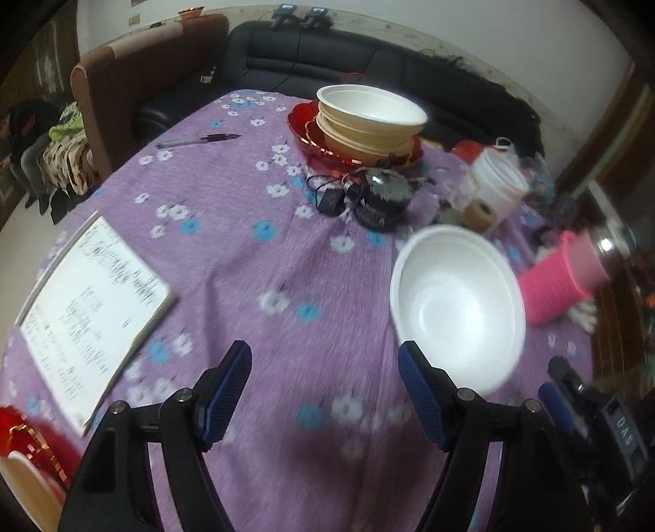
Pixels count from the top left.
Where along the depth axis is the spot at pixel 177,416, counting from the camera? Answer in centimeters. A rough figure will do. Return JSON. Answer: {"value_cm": 6}
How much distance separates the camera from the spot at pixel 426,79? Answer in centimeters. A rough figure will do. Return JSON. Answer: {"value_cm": 83}
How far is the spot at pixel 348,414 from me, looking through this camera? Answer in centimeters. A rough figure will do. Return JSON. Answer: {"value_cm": 18}
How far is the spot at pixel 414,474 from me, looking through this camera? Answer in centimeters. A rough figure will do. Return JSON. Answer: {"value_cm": 16}
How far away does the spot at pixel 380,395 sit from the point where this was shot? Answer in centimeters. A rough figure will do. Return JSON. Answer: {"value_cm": 19}
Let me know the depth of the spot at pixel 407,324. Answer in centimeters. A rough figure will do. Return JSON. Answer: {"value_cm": 22}
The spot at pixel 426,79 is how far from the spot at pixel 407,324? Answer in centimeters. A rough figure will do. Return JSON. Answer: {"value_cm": 121}
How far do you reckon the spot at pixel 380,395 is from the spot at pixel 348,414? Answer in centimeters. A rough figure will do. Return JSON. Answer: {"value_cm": 3}
